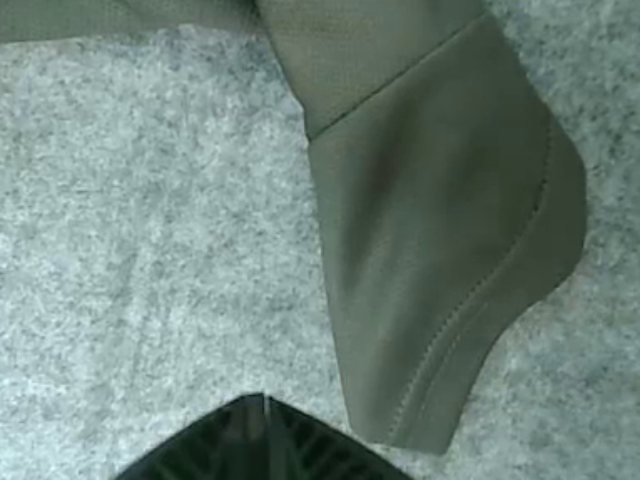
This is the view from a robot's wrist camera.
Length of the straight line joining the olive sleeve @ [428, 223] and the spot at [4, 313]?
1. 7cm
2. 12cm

2.

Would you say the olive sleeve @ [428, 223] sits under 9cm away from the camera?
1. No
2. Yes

1.

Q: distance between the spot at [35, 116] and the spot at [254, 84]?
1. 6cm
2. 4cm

1.

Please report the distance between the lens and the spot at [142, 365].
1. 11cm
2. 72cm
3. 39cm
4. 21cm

4.

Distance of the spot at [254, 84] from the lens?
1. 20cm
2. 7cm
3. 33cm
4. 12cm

1.

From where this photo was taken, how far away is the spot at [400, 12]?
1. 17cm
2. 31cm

1.

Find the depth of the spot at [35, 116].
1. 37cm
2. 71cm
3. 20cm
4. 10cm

3.

